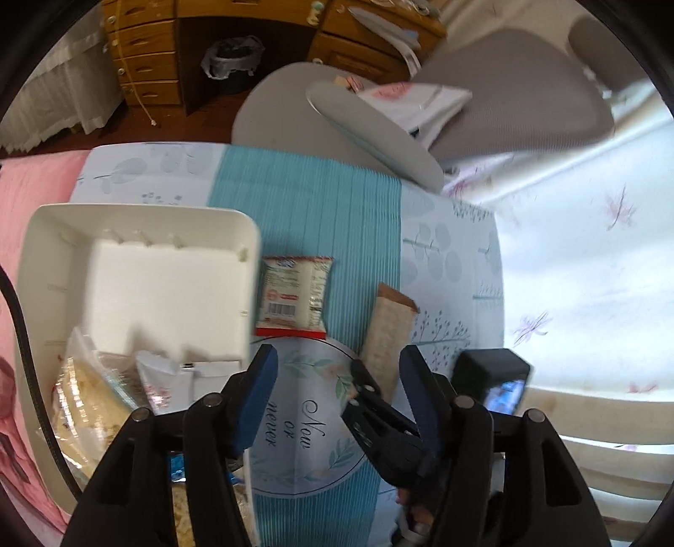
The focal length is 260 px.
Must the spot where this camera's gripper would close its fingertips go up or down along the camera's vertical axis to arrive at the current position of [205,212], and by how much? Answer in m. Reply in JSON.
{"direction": "up", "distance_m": 0.089}

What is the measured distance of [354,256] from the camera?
0.29m

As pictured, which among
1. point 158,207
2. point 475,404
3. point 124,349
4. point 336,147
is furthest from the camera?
point 336,147

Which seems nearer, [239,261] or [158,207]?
[158,207]

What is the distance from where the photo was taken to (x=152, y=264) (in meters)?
0.22

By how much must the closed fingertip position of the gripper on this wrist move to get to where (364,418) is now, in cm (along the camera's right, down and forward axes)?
(2.2, 6.4, 4.3)

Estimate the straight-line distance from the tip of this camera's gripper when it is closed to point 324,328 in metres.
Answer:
0.13

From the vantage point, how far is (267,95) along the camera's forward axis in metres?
0.50

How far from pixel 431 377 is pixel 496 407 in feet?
0.31

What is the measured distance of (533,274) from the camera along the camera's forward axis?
327mm

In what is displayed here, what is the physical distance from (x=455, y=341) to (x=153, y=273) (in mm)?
378

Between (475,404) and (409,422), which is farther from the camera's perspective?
(409,422)

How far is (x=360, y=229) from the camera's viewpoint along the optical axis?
29.9cm

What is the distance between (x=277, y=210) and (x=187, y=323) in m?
0.15

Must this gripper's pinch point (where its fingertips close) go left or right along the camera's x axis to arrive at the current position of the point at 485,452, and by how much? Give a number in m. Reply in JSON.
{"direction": "right", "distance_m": 0.041}

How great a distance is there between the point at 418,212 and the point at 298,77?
1.807ft

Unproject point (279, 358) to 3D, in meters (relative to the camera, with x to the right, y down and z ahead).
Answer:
(-0.056, 0.074, 0.249)

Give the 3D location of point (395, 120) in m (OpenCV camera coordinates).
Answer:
(0.112, -0.306, 0.402)

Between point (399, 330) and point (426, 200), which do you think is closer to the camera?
point (399, 330)

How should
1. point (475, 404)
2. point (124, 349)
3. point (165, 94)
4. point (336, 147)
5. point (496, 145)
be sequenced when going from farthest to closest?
point (165, 94), point (336, 147), point (496, 145), point (124, 349), point (475, 404)

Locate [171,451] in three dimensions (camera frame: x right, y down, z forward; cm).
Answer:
(-5.6, 5.7, 6.2)

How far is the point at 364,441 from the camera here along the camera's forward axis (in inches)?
6.43

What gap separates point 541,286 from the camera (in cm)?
31.3

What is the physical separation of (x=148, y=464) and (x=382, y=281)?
280 mm

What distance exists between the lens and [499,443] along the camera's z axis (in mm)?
62

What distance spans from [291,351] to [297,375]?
1.02 inches

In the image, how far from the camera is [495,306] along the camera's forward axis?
0.36 metres
